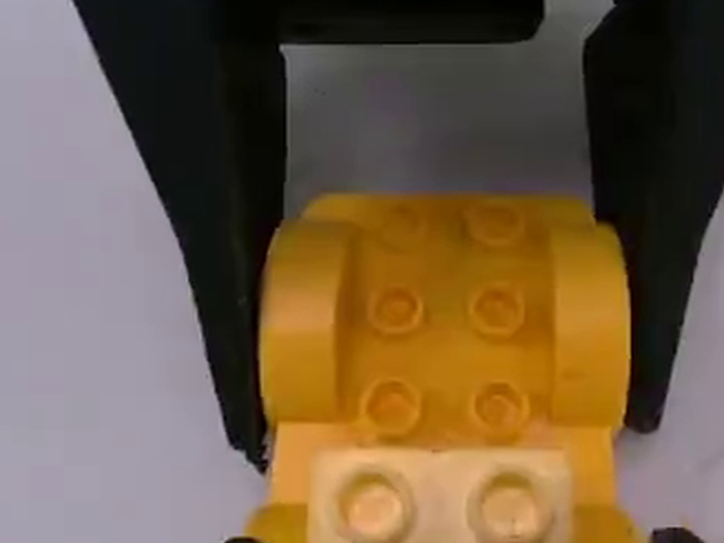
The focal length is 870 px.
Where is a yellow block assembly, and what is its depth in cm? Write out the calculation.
Pixel: (446, 335)
Endpoints: (269, 500), (614, 483)
Span in the image = sqrt((614 - 269)^2 + (500 - 483)^2) = 345 px
Real span ≈ 5.0 cm
Depth = focal length * real span / span in the image = 870 * 5.0 / 345 = 12.6 cm
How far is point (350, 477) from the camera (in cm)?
11.6
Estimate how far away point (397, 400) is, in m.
0.131
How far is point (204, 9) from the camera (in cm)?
11.0
